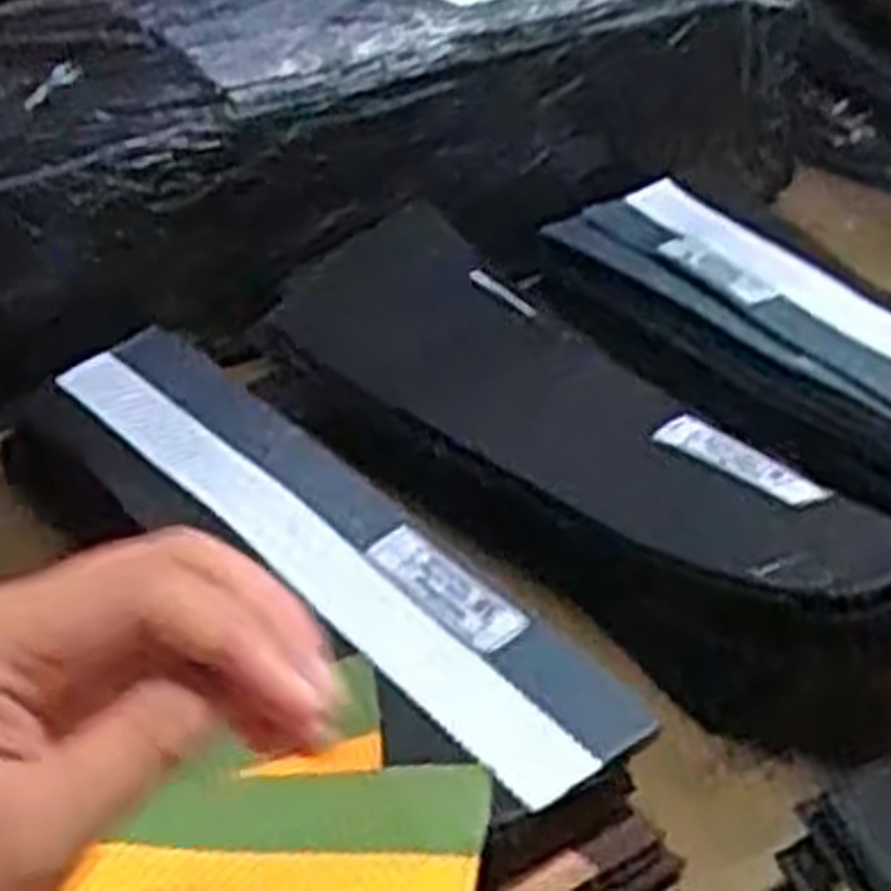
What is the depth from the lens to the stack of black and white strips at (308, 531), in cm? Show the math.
Opposite edges: (66, 373), (587, 781)
Actual span parallel to the image plane ≈ 23.5 cm
Span in the image = √((587 − 66)² + (781 − 373)²) = 662 px
Focal length ≈ 1510 px
Distance from the camera = focal length × actual span / span in the image = 1510 × 23.5 / 662 = 53.6 cm
